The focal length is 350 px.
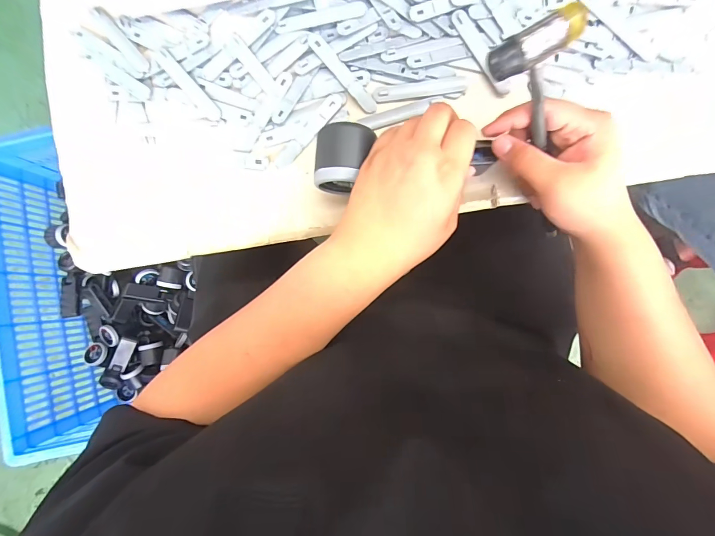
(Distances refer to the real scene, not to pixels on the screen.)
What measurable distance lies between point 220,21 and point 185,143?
130mm

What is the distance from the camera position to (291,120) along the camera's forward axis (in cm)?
35.5

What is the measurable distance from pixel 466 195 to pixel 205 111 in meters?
0.280

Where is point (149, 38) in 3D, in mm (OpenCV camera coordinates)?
(-215, -237, 361)

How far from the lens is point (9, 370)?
70.0 cm

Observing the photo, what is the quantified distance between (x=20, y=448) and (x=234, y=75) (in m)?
0.856

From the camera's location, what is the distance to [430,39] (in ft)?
1.152

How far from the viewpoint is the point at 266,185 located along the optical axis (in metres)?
0.358

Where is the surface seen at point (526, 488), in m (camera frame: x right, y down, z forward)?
(0.094, 0.122, 0.194)

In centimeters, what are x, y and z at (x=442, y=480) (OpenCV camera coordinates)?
(4.8, 12.1, 19.9)

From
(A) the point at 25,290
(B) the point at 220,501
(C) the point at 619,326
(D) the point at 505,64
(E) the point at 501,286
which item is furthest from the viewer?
(A) the point at 25,290

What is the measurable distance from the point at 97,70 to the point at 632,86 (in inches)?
21.10

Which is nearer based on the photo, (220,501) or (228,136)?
(220,501)

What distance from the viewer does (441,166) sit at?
0.248 m

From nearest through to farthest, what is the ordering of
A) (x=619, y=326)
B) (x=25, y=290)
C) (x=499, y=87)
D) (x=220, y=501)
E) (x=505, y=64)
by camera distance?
1. (x=220, y=501)
2. (x=505, y=64)
3. (x=619, y=326)
4. (x=499, y=87)
5. (x=25, y=290)

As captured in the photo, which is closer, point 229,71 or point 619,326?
point 619,326

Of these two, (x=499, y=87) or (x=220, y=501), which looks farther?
(x=499, y=87)

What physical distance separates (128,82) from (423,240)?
0.344m

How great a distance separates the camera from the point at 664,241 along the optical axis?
0.865m

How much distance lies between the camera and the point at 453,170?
0.817 ft

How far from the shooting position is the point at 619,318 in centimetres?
30.9

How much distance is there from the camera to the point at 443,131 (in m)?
0.266

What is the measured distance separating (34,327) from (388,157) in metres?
0.918
